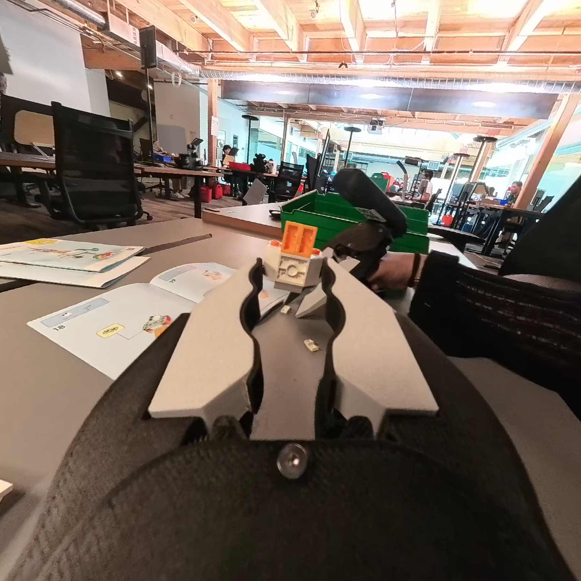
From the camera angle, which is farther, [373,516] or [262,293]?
[262,293]

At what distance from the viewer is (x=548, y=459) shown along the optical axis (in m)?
0.185

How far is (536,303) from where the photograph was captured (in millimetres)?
255

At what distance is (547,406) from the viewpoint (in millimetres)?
235

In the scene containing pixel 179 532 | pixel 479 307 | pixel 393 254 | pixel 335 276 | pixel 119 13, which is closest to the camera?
pixel 179 532

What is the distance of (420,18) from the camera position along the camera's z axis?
4182 millimetres

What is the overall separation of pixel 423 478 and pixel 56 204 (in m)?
2.293

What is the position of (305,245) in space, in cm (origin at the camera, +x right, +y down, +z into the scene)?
(0.8, -2.3, 13.1)

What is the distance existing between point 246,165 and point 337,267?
16.297ft

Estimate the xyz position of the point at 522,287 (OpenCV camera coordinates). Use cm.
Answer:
(24.1, -0.4, 26.2)

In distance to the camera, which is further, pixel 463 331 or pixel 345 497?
pixel 463 331

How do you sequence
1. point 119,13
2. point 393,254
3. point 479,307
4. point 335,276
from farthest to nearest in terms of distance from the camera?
point 119,13, point 393,254, point 479,307, point 335,276

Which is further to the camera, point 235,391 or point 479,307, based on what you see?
point 479,307

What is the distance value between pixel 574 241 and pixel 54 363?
1134mm

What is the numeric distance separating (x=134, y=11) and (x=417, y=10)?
188.69 inches

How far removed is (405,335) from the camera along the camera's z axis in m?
0.084

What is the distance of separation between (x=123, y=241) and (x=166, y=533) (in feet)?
1.846

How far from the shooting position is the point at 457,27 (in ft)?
13.887

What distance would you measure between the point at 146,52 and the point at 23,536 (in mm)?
3654

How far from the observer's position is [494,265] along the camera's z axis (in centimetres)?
375.4

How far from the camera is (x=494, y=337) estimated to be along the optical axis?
0.913 feet

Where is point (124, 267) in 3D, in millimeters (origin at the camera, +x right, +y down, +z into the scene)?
(-247, -35, 385)

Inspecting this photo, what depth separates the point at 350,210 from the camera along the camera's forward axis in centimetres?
64.5
